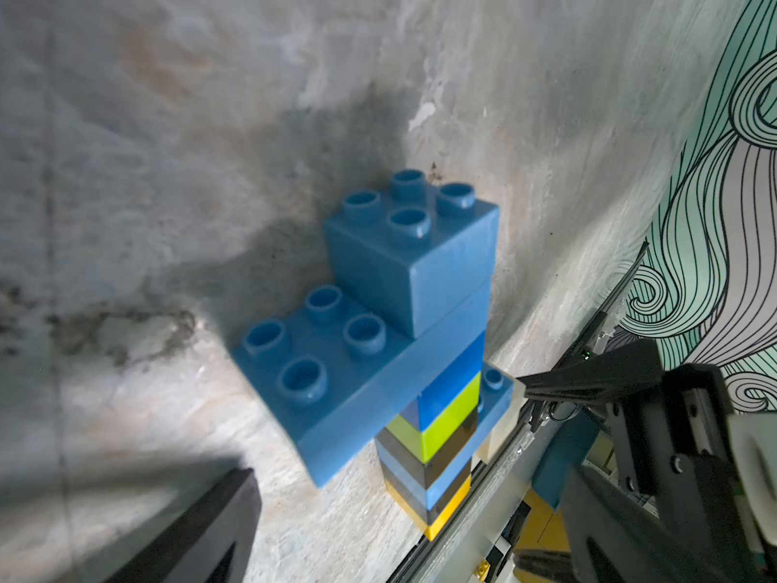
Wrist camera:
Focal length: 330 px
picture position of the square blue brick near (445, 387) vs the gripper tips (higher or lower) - higher
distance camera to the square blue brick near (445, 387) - 10 centimeters
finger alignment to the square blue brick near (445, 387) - 1 centimeter to the right; 2 centimeters up
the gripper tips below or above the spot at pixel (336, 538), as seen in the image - above
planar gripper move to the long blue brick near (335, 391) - 2 centimeters to the left; 4 centimeters up
